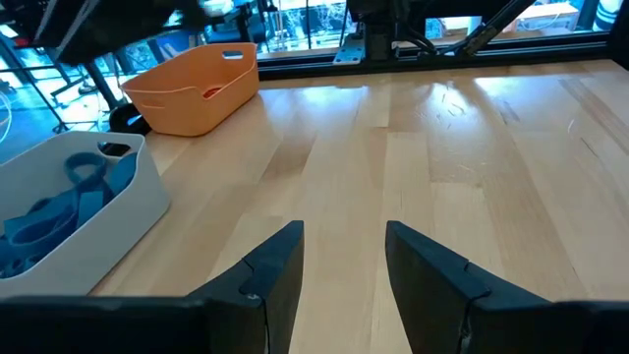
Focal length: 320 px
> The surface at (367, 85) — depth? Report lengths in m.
0.524
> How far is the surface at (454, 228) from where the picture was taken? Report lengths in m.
0.269
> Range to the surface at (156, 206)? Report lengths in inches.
12.9
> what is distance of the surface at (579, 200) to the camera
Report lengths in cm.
27.3
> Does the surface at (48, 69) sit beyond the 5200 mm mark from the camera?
No.
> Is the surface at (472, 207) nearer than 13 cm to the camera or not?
No.
